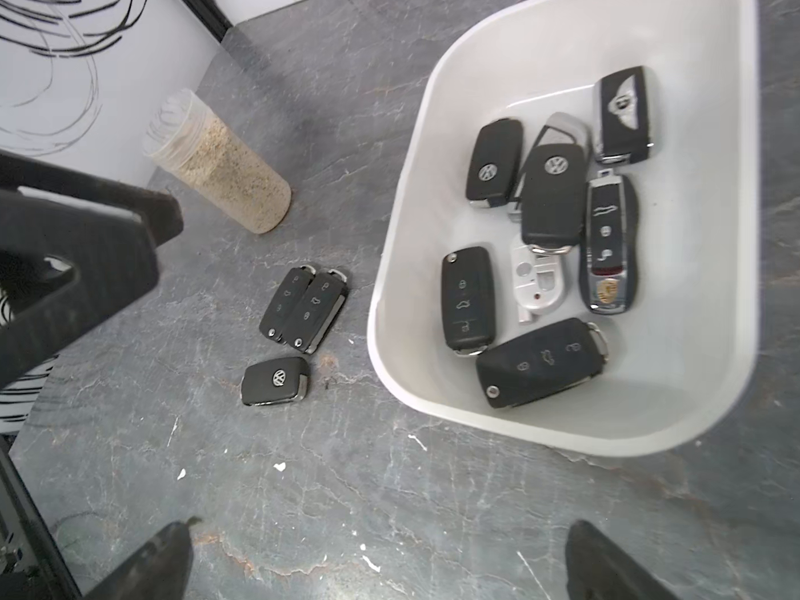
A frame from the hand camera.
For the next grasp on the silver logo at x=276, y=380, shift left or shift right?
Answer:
Going by the photo, left.
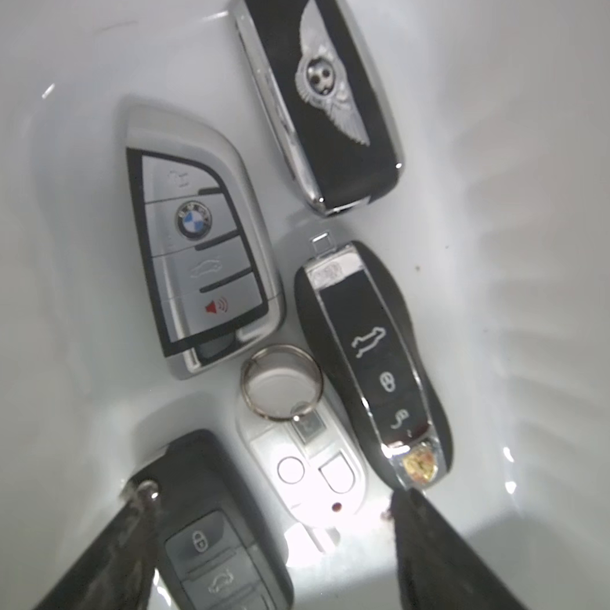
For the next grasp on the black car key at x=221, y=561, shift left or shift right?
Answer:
Going by the photo, left.
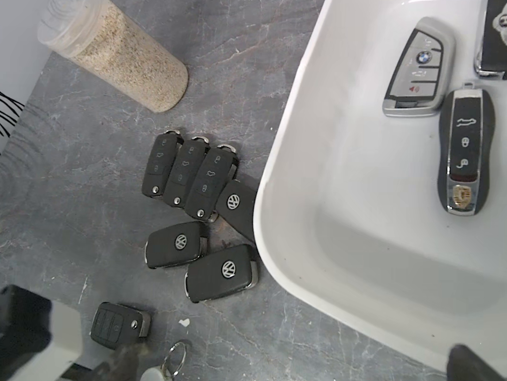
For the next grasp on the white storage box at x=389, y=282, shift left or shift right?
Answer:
Going by the photo, right.
